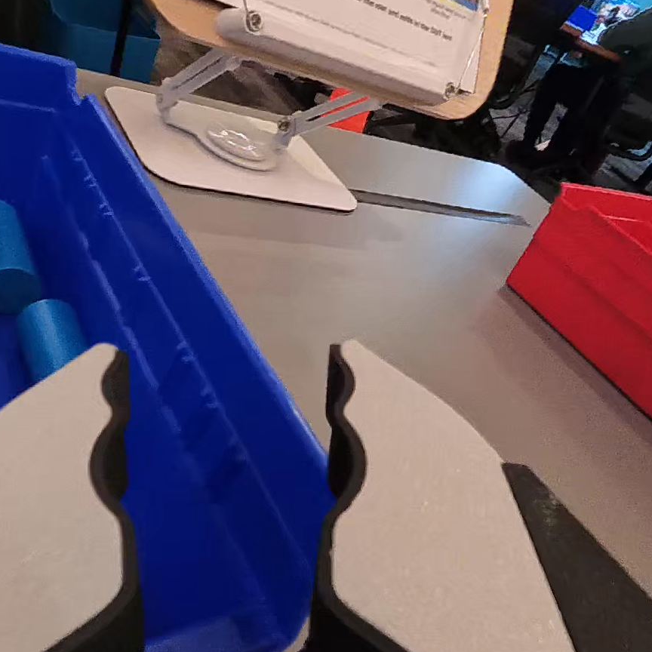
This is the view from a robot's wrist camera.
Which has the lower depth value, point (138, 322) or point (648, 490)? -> point (138, 322)
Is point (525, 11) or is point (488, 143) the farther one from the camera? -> Point (488, 143) lies farther out.
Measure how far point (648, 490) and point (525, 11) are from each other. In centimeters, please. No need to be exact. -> Close to 291 centimetres.
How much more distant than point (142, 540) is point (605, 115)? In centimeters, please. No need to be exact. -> Close to 347 centimetres.
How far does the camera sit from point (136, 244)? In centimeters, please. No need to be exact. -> Its depth is about 25 centimetres.
